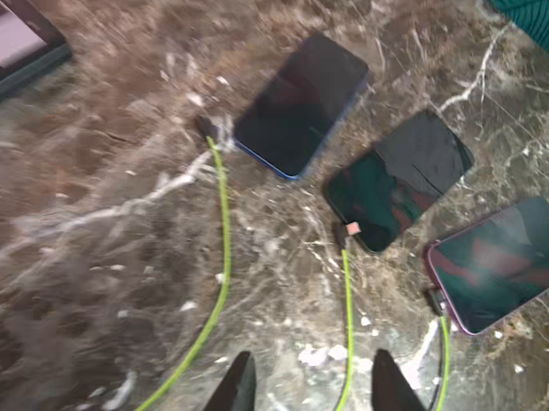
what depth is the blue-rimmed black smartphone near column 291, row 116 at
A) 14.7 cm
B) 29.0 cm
B

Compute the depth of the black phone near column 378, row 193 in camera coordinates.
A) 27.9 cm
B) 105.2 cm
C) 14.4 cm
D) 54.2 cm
A

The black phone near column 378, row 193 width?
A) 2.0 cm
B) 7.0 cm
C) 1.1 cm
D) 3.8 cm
B

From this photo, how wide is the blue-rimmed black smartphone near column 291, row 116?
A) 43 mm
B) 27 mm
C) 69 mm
C

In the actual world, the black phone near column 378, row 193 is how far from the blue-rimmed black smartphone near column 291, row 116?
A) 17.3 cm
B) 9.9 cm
B

